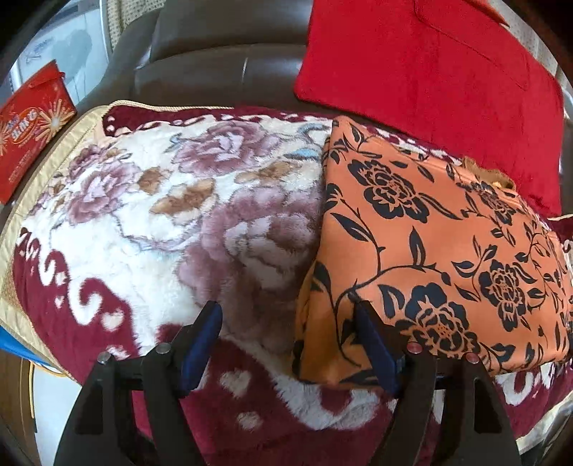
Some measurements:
Depth estimate for the blanket at [143, 214], please.
Answer: 7.3 inches
Quick one: depth of the red cushion at [429, 81]?
Answer: 11.3 inches
Point [99, 265] vs point [381, 353]: is the first one nearer the camera?
Answer: No
Tell me how far into the scene point [205, 151] sits, measured from the camera.
Answer: 9.9 inches
